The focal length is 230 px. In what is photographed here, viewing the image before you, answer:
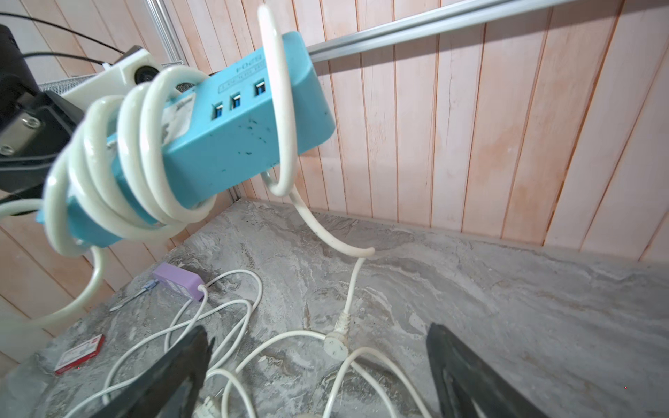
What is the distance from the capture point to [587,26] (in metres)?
0.313

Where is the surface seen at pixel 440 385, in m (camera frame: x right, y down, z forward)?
(0.044, 0.061, 0.085)

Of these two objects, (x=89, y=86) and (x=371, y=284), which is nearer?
(x=89, y=86)

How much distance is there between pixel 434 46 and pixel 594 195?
356mm

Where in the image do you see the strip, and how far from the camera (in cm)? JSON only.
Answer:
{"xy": [238, 133], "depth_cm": 9.9}

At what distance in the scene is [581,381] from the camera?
27.9 centimetres

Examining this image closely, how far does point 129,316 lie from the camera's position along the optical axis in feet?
1.726

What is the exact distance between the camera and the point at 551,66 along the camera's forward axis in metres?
0.348

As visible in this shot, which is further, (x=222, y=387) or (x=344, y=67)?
(x=344, y=67)

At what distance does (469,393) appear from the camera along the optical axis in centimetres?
7.1

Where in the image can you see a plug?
(335, 343)

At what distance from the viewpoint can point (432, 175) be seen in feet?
1.699

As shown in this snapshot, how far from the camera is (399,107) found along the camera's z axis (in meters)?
0.491

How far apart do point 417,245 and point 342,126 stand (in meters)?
0.317

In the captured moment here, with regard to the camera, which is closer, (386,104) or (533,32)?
(533,32)

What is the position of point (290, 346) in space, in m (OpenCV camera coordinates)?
(-0.051, 0.219, 0.390)

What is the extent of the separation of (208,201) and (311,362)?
0.330 m

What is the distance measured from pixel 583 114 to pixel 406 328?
0.407m

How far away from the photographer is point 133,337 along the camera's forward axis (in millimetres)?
475

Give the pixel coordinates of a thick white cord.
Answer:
(127, 144)
